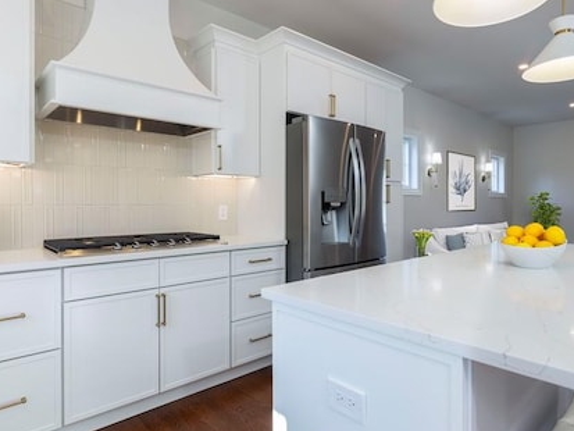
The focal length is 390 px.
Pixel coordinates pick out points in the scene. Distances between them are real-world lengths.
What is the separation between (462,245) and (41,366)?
4.03 m

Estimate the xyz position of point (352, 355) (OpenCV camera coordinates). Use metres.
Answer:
(0.17, 0.35, 0.99)

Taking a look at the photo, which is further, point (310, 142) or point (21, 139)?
point (310, 142)

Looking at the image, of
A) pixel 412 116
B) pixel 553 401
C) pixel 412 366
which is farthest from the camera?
pixel 412 116

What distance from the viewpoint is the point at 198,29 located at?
119 inches

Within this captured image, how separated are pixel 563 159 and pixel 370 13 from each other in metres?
5.73

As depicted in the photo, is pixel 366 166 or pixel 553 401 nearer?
pixel 553 401

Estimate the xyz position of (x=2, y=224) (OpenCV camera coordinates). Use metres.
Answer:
(-1.56, 0.05, 2.27)

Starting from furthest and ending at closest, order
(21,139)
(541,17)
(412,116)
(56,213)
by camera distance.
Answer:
1. (412,116)
2. (541,17)
3. (56,213)
4. (21,139)

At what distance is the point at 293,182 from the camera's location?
2851mm

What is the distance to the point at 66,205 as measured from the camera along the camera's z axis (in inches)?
97.6

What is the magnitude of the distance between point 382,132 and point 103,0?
2.22m

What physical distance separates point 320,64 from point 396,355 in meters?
2.67

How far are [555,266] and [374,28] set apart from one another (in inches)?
101

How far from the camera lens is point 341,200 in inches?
116

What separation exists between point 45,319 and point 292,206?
1604 millimetres

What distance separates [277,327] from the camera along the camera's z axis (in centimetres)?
122

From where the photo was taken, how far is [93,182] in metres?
2.58

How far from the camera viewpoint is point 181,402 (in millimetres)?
2409

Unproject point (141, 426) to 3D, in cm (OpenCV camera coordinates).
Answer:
(-77, 112, 217)

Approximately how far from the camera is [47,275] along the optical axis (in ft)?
6.28

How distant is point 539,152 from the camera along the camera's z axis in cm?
709

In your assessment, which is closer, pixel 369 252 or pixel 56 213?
pixel 56 213
